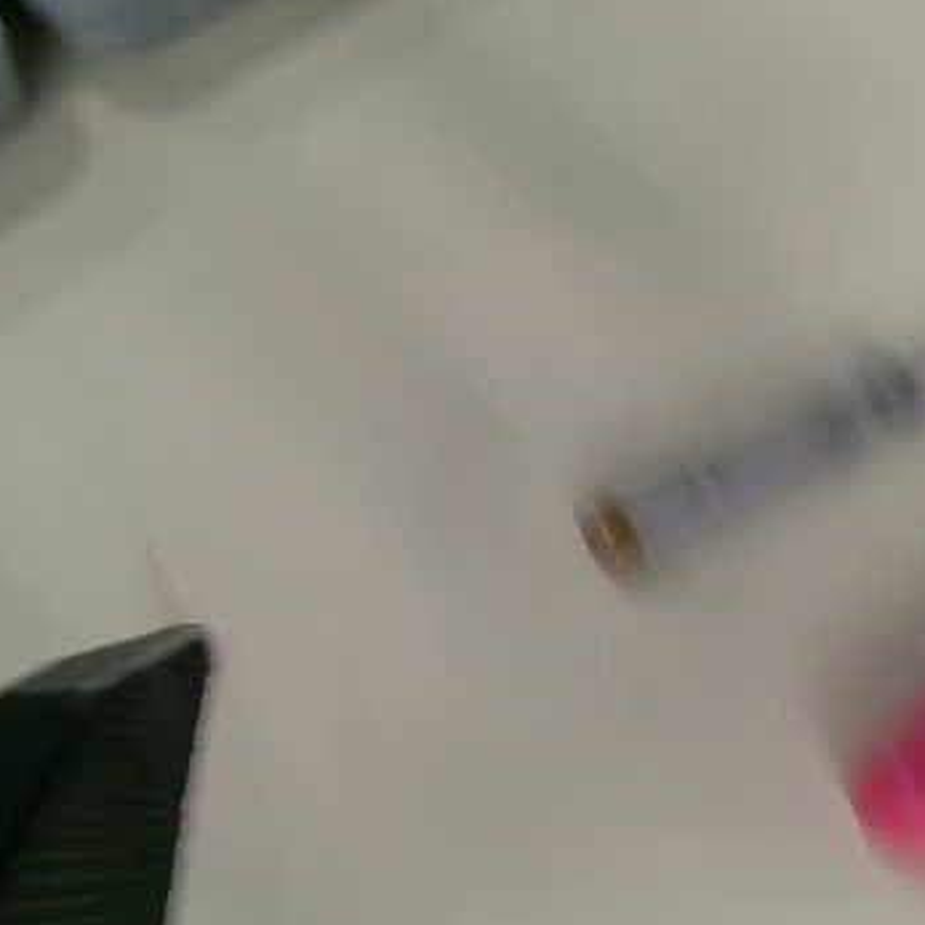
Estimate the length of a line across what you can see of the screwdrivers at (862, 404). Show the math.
Real size ≈ 1.7 cm
Endpoints: (845, 370), (882, 444)
Apparent size = √((882 - 845)² + (444 - 370)²) = 83 px
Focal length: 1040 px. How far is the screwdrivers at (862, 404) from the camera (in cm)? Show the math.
Distance from the camera = focal length × real size / apparent size = 1040 × 1.7 / 83 = 21.3 cm
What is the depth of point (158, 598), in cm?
18.8
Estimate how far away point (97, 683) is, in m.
0.075
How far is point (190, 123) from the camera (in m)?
0.223
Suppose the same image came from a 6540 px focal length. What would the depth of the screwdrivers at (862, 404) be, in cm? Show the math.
Distance from the camera = focal length × real size / apparent size = 6540 × 1.7 / 83 = 134.0 cm
